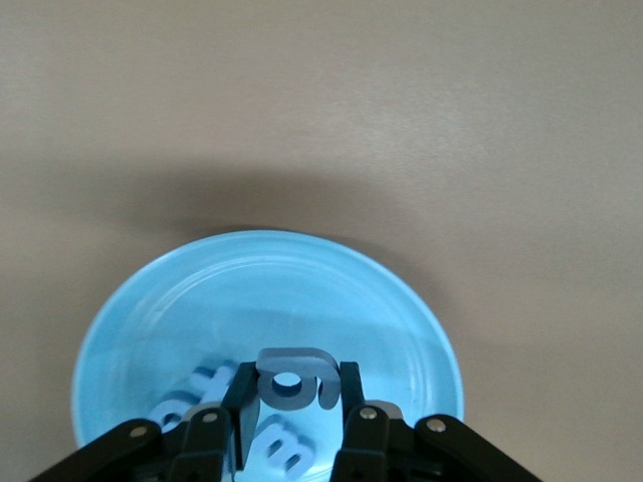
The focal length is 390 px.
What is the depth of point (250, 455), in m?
0.221
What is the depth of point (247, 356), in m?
0.212
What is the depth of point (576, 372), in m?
0.218
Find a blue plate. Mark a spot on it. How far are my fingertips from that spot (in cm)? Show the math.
Where the fingertips would meet: pixel (298, 384), depth ≈ 16.4 cm
Blue plate: pixel (226, 296), depth ≈ 20.4 cm
Forward = object depth - fingertip depth = 20.4 - 16.4 = 4.0 cm
Right of the fingertips ≈ -4.0 cm
Down from the fingertips ≈ -3.1 cm
Total distance = √(forward² + right² + down²) = √(4.0² + (-4.0)² + (-3.1)²) = 6.5 cm
